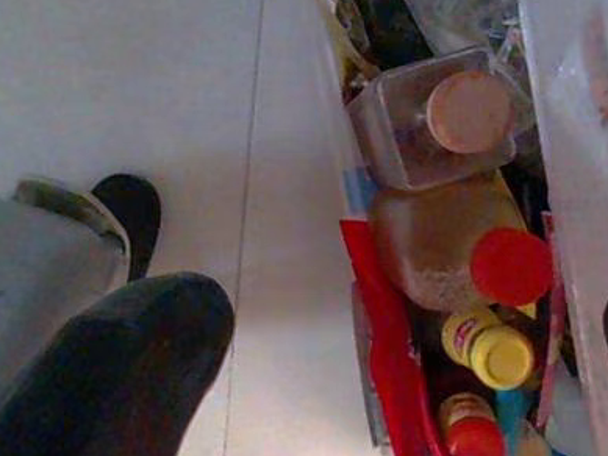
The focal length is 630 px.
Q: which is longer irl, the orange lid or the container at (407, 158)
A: The container.
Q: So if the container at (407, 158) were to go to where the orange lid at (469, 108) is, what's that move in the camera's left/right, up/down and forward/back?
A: 0.023 meters right, 0.016 meters up and 0.041 meters back.
